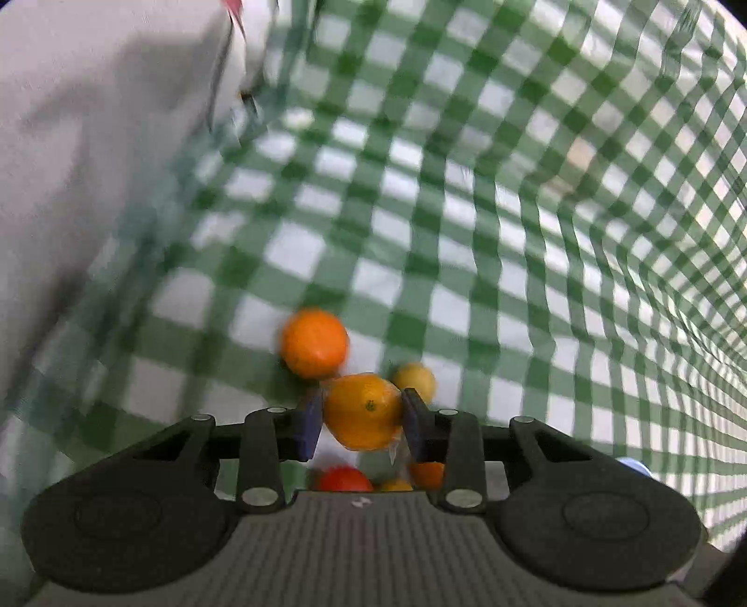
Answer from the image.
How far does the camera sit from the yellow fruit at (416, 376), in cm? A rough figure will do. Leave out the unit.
25
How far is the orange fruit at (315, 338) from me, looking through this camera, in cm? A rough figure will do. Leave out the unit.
22
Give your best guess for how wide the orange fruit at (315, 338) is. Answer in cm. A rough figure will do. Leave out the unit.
5
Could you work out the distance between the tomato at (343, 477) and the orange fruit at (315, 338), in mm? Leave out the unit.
89
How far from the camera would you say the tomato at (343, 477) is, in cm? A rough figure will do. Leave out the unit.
20
